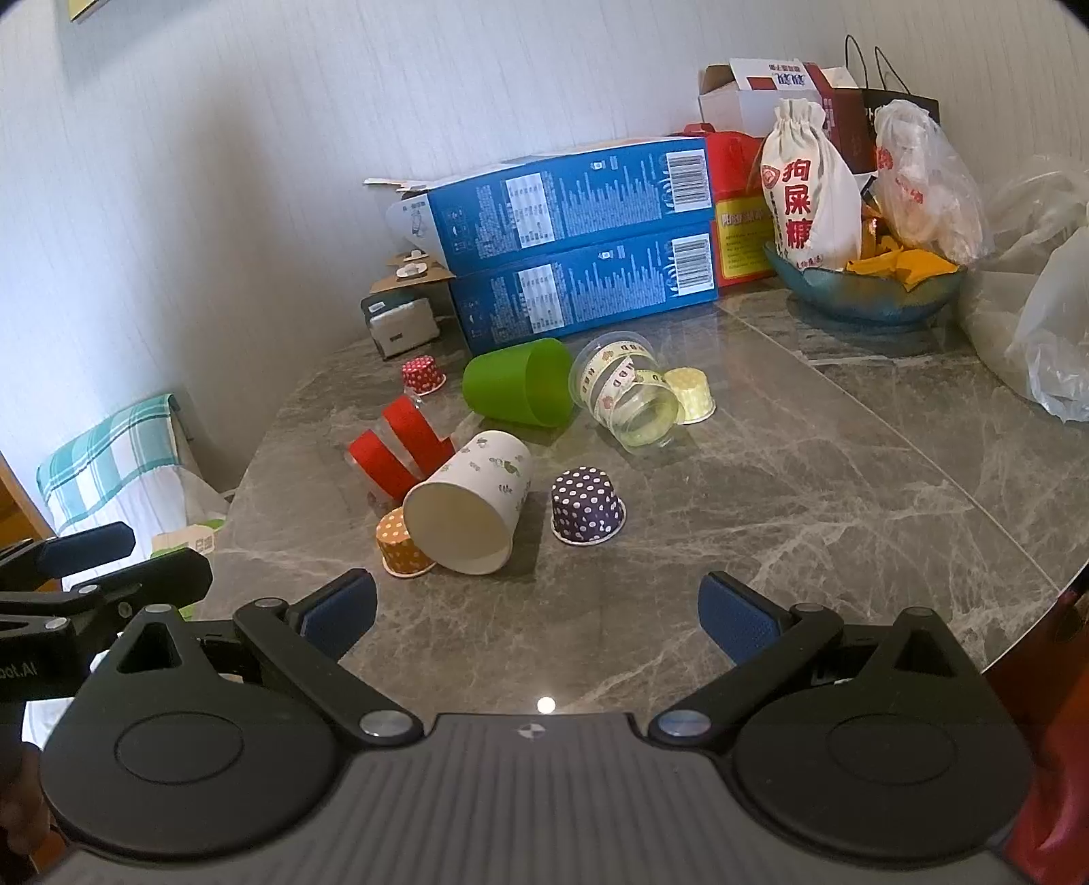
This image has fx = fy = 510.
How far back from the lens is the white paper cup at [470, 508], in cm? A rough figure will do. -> Roughly 28 centimetres.
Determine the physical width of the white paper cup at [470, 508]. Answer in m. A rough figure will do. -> My estimate is 0.06 metres.
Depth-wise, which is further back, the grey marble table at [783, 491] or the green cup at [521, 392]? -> The green cup is deeper.
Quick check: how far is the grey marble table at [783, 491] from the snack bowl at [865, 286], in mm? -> About 241 millimetres apart.
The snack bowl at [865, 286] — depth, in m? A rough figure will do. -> 0.38 metres or so.
